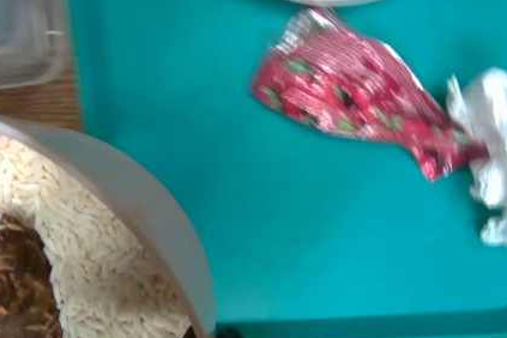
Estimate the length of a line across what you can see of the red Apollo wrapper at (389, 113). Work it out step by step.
True size ≈ 13.2 cm
Edges: (277, 44), (467, 162)
Apparent size = √((467 - 277)² + (162 - 44)²) = 224 px
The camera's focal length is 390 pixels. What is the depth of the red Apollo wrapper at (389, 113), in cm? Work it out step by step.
Distance = focal length × true size / apparent size = 390 × 13.2 / 224 = 23.0 cm
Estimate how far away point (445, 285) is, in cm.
25.9
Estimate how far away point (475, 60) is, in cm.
22.8
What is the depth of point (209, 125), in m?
0.246
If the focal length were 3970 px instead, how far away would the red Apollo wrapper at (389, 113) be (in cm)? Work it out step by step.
Distance = focal length × true size / apparent size = 3970 × 13.2 / 224 = 233.9 cm
